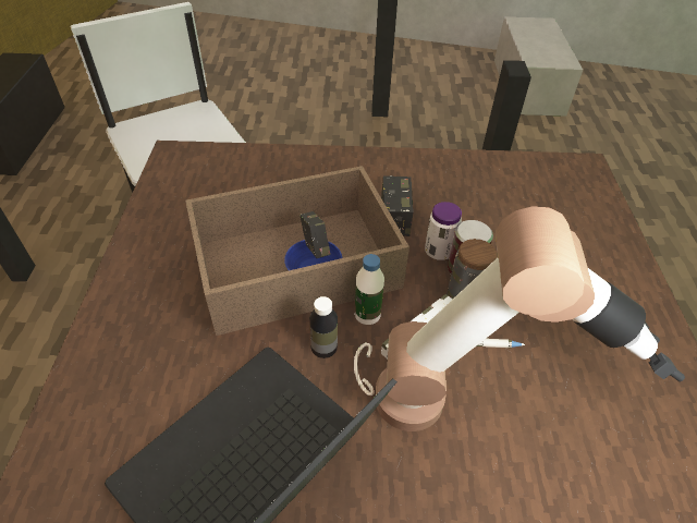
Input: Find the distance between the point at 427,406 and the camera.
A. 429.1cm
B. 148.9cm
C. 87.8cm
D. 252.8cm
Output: C
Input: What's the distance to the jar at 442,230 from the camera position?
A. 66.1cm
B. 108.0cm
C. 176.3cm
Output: B
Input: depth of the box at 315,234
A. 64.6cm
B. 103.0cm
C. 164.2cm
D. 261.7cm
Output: B
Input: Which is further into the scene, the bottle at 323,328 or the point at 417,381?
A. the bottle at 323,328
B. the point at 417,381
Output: A
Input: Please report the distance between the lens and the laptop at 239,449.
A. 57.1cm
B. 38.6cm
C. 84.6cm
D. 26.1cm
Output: C
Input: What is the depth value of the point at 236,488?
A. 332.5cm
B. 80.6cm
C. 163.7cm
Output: B
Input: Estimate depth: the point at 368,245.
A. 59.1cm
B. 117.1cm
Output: B
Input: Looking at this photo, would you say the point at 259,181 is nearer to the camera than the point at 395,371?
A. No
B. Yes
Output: A
